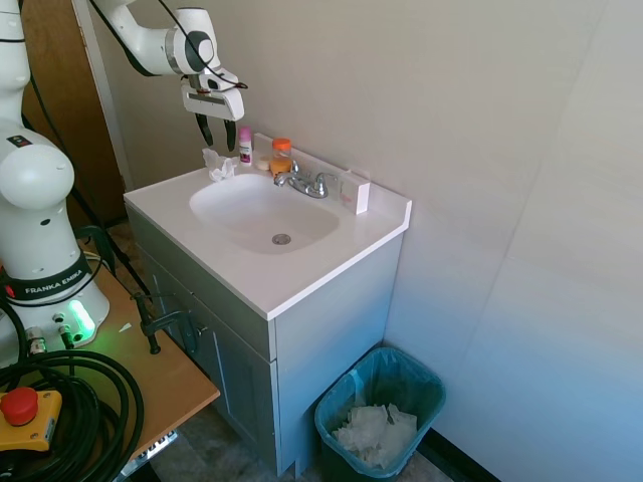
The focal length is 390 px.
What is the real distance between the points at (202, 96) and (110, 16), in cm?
29.9
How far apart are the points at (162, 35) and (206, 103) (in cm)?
20.7
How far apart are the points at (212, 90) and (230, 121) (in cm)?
8.7
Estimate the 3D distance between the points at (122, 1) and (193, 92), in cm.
35.2
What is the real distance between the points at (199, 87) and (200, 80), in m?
0.020
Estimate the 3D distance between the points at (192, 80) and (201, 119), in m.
0.131
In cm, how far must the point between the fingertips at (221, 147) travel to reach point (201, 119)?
8.9
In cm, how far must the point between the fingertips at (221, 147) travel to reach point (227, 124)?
10.0
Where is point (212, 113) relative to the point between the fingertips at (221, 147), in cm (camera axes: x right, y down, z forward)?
-0.3, -6.9, -8.1
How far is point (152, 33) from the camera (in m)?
0.861
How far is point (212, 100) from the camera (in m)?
1.022
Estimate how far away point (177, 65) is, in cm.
87.1
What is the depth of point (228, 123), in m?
1.040
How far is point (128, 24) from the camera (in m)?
0.809
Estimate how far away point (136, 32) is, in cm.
84.4
